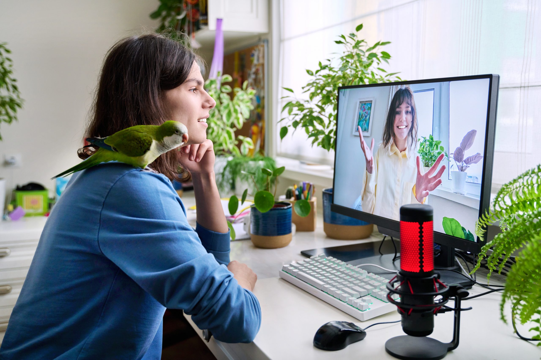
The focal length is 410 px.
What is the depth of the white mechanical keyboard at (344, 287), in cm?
89.6
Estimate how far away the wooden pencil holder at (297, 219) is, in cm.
149.9
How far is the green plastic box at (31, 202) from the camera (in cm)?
223.2
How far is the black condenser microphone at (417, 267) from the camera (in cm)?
58.1
